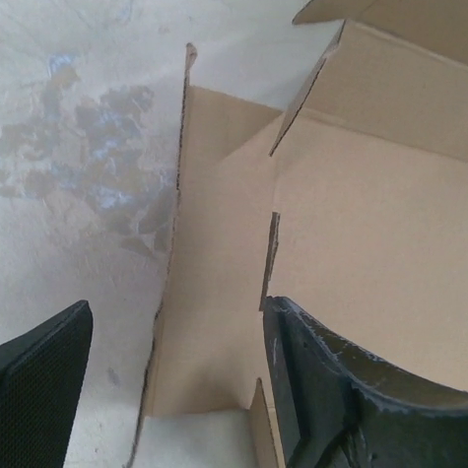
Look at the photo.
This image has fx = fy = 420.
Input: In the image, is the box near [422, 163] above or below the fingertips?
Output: above
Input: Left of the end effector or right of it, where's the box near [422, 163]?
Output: right
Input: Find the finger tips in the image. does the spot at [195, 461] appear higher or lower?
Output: lower
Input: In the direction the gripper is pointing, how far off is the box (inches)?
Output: 6.8
